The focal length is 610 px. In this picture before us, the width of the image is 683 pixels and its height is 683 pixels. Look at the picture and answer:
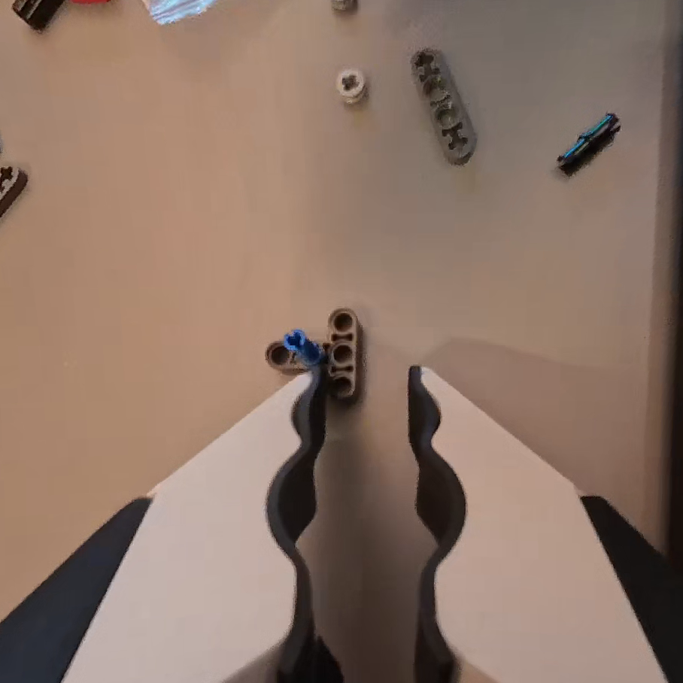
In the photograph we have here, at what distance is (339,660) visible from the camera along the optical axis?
14.1 cm

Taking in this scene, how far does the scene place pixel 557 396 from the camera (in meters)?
0.147

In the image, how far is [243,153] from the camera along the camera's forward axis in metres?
0.179

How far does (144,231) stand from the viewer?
7.05 inches

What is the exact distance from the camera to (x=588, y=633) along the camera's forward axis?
0.066 meters

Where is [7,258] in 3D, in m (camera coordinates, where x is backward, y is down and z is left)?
(-0.185, -0.021, 0.095)

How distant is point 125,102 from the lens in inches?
7.46

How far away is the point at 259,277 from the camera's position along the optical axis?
0.556ft

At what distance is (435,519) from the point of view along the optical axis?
0.331 feet

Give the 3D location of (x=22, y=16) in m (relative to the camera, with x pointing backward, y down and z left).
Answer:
(-0.194, -0.088, 0.089)

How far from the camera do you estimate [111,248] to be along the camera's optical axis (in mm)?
180
